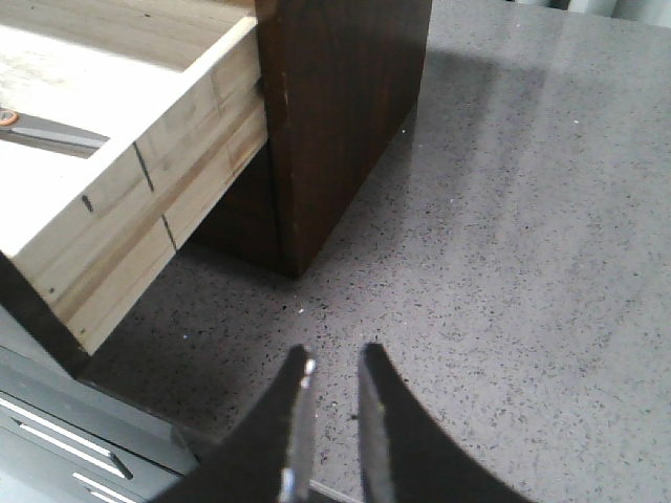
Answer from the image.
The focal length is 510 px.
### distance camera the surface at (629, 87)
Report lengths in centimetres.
51.9 centimetres

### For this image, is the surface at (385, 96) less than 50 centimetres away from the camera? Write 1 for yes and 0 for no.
1

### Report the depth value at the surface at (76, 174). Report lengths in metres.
0.166 metres

